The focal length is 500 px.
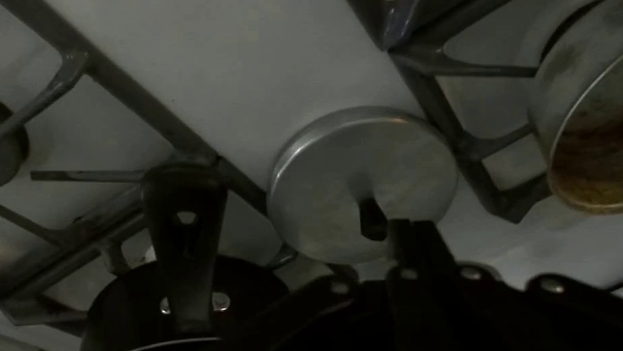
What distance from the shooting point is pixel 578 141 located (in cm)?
37.3

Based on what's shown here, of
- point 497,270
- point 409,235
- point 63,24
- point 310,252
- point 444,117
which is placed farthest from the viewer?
point 497,270

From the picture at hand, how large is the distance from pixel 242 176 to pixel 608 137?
0.935 ft

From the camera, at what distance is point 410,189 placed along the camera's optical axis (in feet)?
1.278

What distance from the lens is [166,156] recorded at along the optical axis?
0.384m

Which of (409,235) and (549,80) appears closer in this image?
(409,235)

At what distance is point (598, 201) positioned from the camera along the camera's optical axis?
0.345m

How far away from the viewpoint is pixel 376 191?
38.6 centimetres

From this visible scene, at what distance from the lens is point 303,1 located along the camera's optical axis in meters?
0.310

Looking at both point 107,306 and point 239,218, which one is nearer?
point 107,306

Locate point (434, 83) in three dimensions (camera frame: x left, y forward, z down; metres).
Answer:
(-0.088, 0.353, -0.065)

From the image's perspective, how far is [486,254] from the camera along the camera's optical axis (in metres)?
0.509

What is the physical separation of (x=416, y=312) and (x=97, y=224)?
355mm

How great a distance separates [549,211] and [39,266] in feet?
1.508

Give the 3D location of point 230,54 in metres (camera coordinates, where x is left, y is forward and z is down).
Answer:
(0.052, 0.327, -0.079)

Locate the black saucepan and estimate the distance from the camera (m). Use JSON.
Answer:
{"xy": [125, 316], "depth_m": 0.356}

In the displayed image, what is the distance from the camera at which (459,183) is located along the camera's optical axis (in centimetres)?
42.9

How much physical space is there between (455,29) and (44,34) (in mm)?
252

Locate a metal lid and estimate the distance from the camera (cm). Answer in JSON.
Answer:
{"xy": [336, 174], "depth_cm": 37.3}
